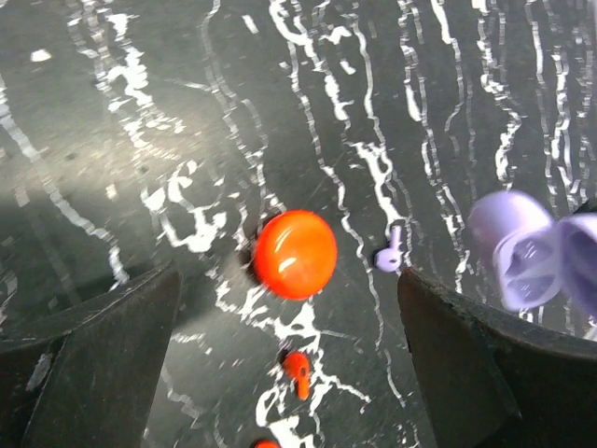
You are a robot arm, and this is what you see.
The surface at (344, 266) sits 24.0 cm from the camera.
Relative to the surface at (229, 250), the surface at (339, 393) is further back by 4.6 cm.
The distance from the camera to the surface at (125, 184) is 16.8 cm.
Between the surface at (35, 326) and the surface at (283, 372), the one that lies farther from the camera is the surface at (283, 372).
